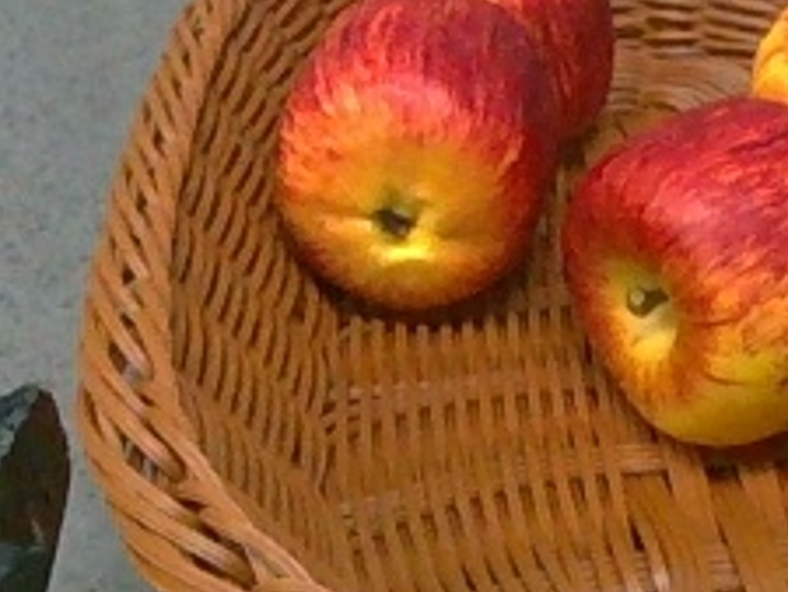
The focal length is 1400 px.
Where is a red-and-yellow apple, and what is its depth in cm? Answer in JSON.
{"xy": [422, 110], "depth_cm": 30.0}
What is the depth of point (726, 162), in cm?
27.0
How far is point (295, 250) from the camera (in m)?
0.33
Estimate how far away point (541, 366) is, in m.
0.32
